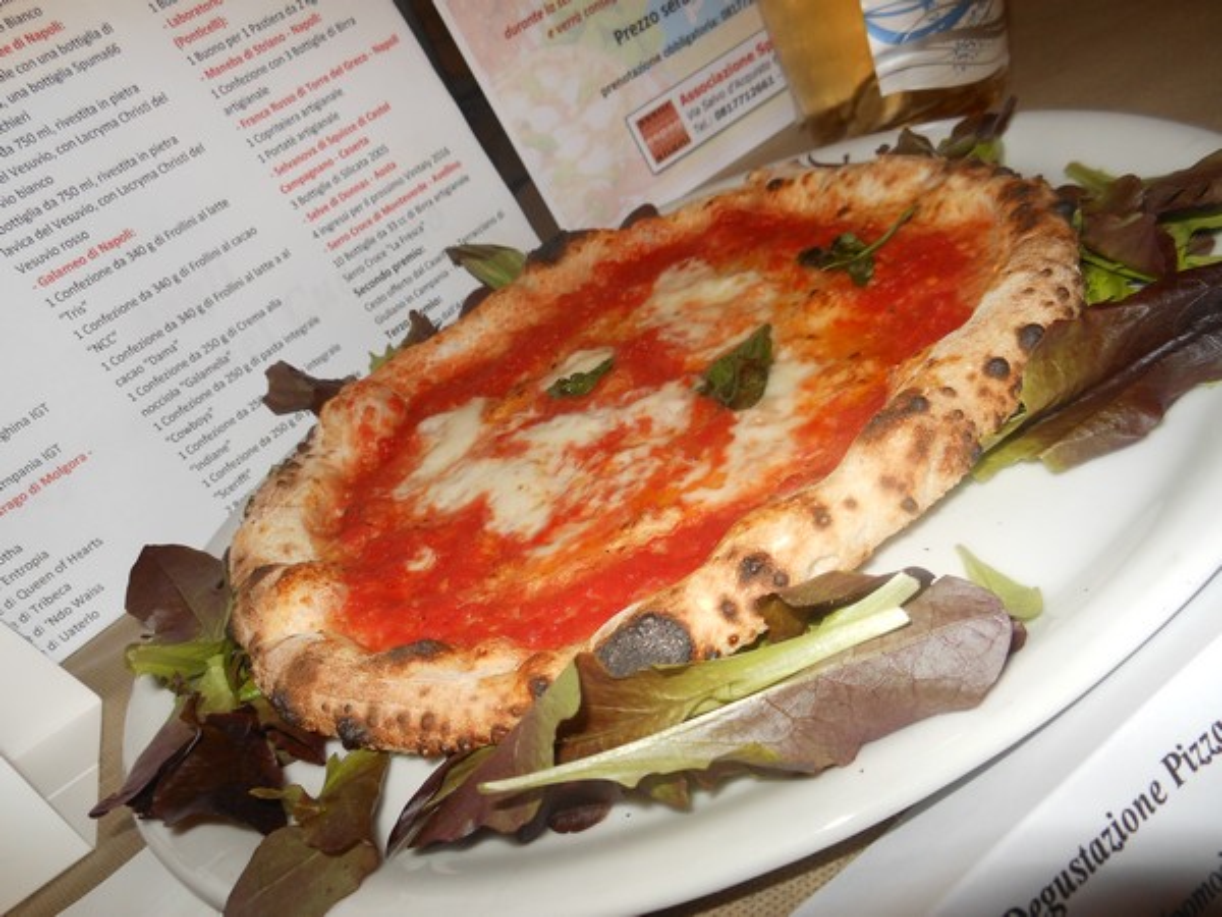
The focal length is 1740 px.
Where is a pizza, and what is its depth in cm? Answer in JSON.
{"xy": [644, 443], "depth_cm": 54.9}
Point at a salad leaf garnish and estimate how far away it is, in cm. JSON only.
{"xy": [730, 716], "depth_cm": 43.5}
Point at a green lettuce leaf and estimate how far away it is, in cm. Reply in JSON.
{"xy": [823, 699], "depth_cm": 42.8}
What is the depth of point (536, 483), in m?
0.56
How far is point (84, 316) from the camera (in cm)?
69.0
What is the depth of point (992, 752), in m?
0.41
